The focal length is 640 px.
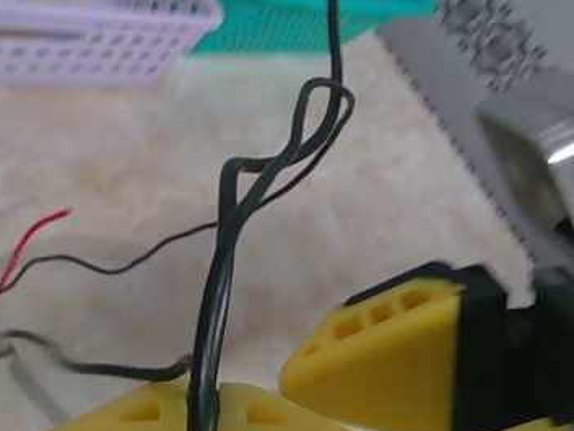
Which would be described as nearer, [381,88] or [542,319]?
[542,319]

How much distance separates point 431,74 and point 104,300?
1.819ft

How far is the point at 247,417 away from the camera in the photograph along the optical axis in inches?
3.27

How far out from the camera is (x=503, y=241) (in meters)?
0.655

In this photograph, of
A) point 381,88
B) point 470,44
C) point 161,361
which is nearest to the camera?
point 161,361

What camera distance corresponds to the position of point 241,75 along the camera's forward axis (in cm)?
53.1

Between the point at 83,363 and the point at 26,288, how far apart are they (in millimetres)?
48

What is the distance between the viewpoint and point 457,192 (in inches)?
25.66

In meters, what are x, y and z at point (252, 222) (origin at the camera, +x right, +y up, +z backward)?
(-0.025, -0.004, -0.450)

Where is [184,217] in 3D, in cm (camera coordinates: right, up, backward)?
(-6.7, -0.1, -41.1)

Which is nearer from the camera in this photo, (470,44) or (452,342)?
(452,342)

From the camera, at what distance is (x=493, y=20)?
2.373ft

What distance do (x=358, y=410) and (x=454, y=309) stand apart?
46 mm

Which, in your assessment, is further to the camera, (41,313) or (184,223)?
(184,223)

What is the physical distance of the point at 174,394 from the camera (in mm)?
86

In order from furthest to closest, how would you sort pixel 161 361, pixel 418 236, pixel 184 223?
1. pixel 418 236
2. pixel 184 223
3. pixel 161 361

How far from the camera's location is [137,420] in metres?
0.079

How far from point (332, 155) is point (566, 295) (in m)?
0.362

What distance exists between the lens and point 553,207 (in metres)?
0.159

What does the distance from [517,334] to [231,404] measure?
15.3 cm

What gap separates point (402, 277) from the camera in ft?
0.741

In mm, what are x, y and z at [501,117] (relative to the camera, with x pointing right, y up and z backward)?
(52, 24, -165)
